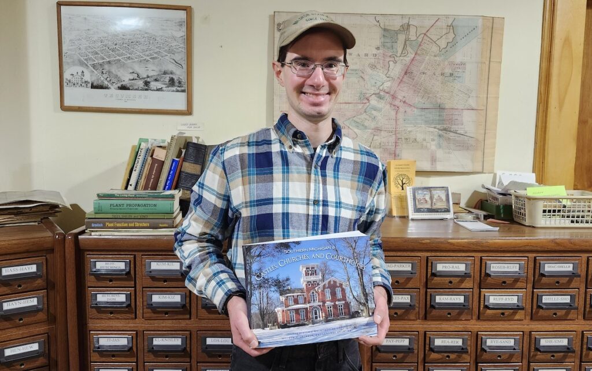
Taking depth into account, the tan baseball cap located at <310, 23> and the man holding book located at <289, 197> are 385 mm apart.
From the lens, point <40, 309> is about 1754 mm away.
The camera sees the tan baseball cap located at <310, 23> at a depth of 1136 mm.
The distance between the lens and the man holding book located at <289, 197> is 1216 mm.
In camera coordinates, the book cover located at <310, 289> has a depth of 1100 mm.
